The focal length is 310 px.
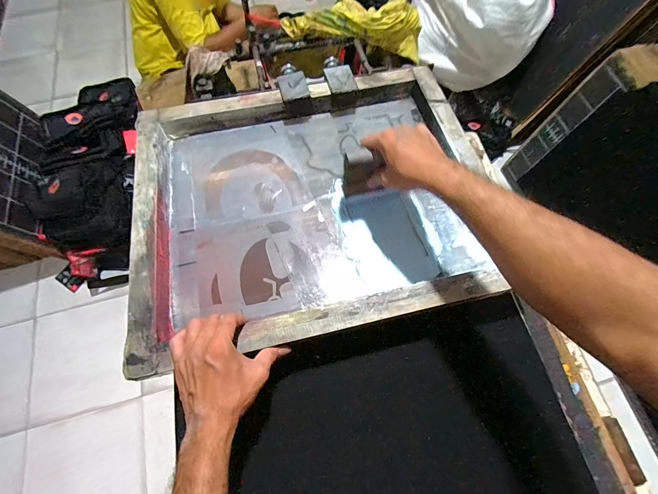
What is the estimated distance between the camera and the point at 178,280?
18.52 inches

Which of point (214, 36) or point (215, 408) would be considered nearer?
point (215, 408)

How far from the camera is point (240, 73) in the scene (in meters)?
0.94

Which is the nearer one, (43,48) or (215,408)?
(215,408)

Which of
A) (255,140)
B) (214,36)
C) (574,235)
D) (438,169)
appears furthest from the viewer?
(214,36)

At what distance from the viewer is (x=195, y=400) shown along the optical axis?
1.079ft

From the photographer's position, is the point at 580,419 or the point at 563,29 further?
the point at 563,29

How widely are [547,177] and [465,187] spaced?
47.13 inches

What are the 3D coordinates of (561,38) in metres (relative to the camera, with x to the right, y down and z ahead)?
(0.852, -0.765, 1.135)

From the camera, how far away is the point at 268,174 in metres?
0.56

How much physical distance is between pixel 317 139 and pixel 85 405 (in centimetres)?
126.0

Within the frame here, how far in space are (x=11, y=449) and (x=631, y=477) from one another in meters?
1.61

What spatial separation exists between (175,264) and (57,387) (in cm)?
109.8

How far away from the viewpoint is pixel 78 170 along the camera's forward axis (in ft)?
3.57

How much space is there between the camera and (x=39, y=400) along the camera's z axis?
3.598ft

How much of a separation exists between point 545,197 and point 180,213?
140.7 cm

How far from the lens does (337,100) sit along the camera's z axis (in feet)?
1.99

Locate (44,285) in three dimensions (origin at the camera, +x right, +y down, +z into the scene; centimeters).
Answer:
(-109.9, 14.9, 119.6)

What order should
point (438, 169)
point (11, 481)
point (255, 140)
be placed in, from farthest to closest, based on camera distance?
point (11, 481)
point (255, 140)
point (438, 169)

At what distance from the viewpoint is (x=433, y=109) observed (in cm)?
57.7

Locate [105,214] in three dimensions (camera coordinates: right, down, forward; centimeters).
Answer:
(-82.6, -12.0, 114.1)

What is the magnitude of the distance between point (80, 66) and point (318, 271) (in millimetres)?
2082

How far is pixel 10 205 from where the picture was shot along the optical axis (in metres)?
1.03
